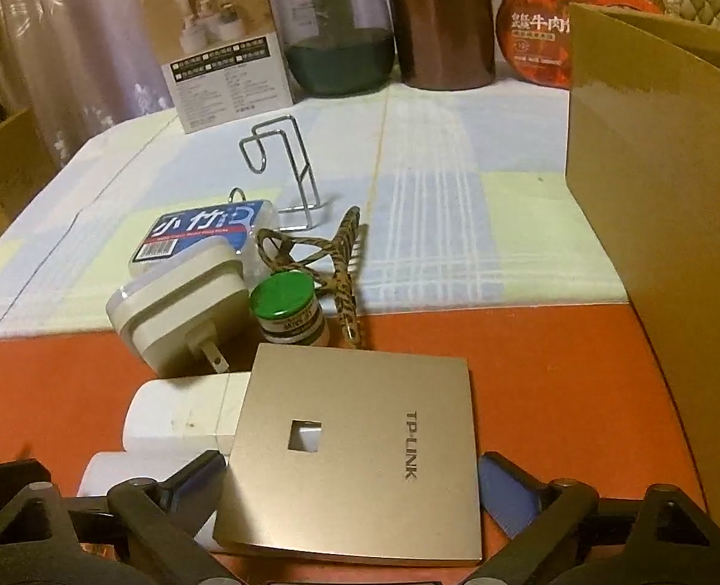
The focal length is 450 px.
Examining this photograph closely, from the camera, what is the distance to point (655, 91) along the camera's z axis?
13.9cm

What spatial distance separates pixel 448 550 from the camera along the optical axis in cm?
11.1

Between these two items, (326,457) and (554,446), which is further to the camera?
(554,446)

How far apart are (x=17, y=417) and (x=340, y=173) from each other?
11.01 inches

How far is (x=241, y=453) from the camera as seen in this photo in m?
0.133

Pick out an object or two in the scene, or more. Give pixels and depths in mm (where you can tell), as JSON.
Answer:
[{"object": "gold TP-LINK panel", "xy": [359, 453], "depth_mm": 134}, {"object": "patterned cord", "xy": [329, 251]}, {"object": "glass jar", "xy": [336, 27]}, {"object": "blue-labelled clear box", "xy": [201, 226]}, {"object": "green-capped bottle", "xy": [287, 306], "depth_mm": 190}, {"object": "tall open cardboard box", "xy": [706, 245], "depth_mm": 124}]

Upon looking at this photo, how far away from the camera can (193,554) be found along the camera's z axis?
60mm

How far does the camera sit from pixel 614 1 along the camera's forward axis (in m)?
0.353

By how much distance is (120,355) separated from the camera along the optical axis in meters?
0.230

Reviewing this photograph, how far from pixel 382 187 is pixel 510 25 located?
300 mm

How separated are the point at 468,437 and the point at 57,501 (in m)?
0.119

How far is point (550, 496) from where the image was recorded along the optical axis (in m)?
0.086

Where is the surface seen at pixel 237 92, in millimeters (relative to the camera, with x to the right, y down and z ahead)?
(-133, -225, 458)

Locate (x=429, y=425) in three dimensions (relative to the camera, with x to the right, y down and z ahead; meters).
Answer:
(0.023, 0.042, 0.141)

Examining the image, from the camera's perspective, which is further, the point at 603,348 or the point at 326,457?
the point at 603,348

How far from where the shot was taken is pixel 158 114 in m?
0.577

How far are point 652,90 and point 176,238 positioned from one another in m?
0.252

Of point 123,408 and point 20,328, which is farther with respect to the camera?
point 20,328
